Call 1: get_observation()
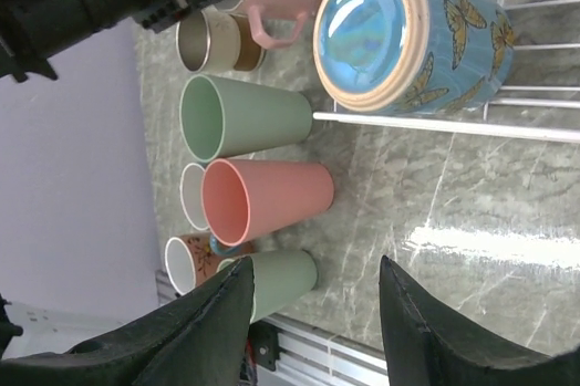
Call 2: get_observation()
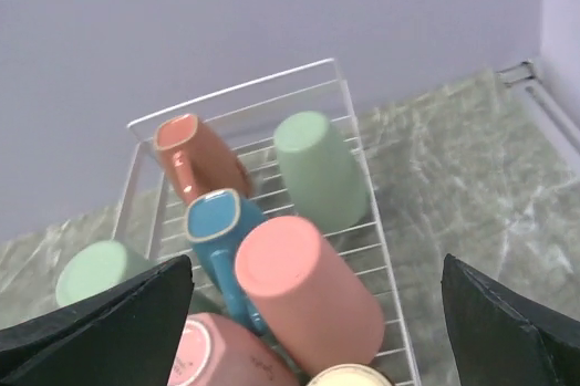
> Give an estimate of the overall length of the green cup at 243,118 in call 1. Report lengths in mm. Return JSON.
{"answer_mm": 142}
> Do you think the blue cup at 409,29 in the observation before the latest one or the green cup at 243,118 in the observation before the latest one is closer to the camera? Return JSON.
{"answer": "blue cup"}
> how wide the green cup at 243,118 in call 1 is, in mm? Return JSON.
{"answer_mm": 74}
